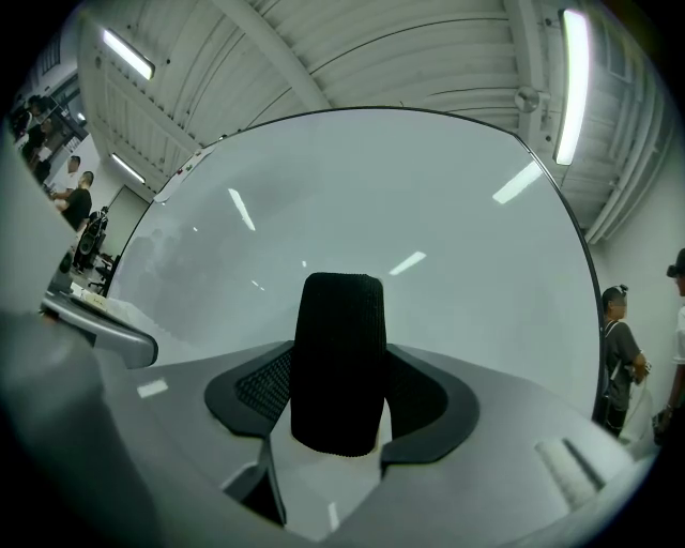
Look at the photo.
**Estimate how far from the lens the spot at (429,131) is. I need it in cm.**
23.0 cm.

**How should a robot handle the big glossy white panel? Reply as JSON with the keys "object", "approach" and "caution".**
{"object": "glossy white panel", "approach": "move in slowly and touch the surface lightly", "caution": "avoid scratching it with hard gripper edges"}

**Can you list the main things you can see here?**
Whiteboard-like panel, black textured block, gripper parts, ceiling lights, people, chair

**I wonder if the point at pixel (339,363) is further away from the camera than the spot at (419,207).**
No.

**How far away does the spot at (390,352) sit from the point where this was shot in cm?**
7.9 cm.

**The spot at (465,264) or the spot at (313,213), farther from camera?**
The spot at (313,213).

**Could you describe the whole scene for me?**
This is a fisheye view inside a bright room with a pale ceiling and exposed beams and pipes. A large glossy white panel fills the middle, with a black textured block and grey and black gripper parts in front of it. Several people can be seen off to the left and right sides.

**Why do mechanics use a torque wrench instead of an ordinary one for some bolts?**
A torque wrench lets them tighten a bolt to a set torque, so it is neither too loose nor too tight.

